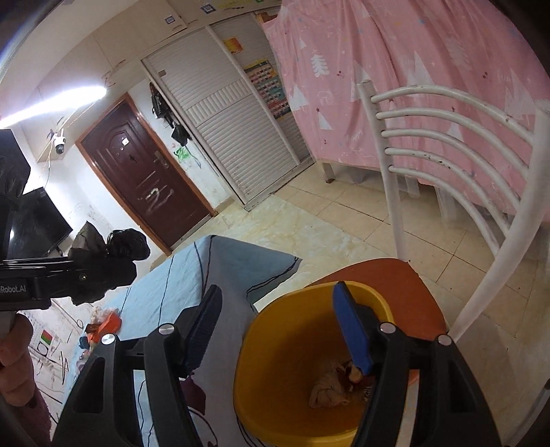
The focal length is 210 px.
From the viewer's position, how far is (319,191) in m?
1.797

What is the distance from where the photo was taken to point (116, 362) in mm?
52

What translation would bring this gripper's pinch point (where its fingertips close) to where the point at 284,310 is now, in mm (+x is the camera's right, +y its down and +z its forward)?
(13, 86, 196)

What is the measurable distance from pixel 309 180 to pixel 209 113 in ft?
3.892

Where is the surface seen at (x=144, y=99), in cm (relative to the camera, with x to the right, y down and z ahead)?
(-153.6, -158.0, 173.7)

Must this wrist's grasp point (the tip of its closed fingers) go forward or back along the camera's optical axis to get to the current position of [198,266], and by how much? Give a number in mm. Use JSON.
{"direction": "forward", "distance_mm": 157}

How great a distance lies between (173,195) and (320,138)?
1.887 meters

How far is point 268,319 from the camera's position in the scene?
0.320m

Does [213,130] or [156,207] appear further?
[156,207]

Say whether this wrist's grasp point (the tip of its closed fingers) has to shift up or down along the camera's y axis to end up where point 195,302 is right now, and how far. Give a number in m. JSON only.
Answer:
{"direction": "down", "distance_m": 0.045}

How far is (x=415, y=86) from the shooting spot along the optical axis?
7.52 inches

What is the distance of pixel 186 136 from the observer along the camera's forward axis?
66.55 inches

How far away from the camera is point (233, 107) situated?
5.728 feet

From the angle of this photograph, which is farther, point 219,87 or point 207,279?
point 219,87

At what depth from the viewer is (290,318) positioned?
335 mm

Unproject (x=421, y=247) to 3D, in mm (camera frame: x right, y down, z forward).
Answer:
(743, 67, 893)

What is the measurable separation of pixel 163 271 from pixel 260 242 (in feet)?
4.400

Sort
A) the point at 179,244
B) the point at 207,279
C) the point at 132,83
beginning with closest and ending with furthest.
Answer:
the point at 207,279, the point at 132,83, the point at 179,244

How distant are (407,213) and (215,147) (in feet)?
5.570

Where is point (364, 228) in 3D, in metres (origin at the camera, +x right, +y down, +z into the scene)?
(0.541, -0.037, 1.216)

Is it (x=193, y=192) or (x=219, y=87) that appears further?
(x=193, y=192)

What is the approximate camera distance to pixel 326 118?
1.252 m

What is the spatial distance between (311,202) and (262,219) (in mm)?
489

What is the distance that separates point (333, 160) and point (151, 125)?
2.073 meters

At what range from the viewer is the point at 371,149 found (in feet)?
3.629

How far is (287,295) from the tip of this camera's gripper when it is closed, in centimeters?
19.5

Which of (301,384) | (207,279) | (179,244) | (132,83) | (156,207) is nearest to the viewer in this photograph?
(207,279)
